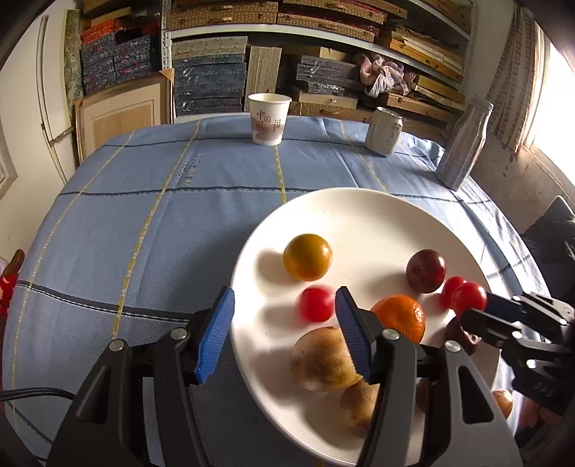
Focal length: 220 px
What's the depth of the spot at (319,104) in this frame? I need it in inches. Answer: In this image, the depth of the spot at (319,104) is roughly 41.8 inches.
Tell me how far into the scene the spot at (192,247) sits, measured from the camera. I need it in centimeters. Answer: Relative to the camera, the spot at (192,247) sits at a depth of 20.0 centimeters.
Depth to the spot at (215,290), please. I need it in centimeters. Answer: Measured from the camera, the spot at (215,290) is 17.4 centimeters away.
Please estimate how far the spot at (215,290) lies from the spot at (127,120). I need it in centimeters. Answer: The spot at (127,120) lies at a distance from the spot at (215,290) of about 118.3 centimeters.
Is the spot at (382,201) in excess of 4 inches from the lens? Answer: yes
